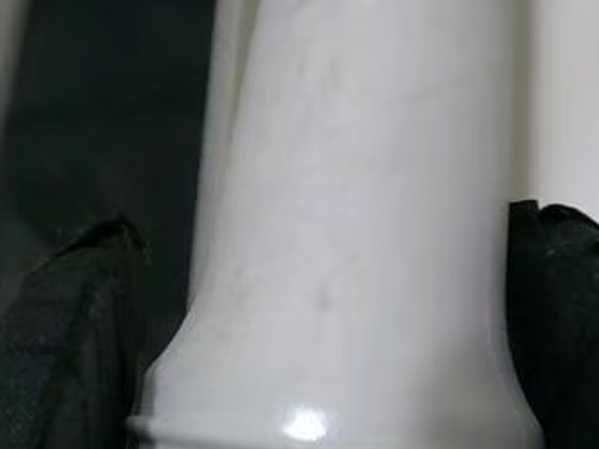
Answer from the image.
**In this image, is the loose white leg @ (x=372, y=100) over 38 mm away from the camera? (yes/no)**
Yes.

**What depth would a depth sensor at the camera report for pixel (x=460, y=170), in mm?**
About 81 mm.

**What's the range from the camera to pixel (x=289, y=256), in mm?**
About 78 mm.

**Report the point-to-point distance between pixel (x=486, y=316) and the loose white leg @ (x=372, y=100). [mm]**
About 26 mm.

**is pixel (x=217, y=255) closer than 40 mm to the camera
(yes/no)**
No.

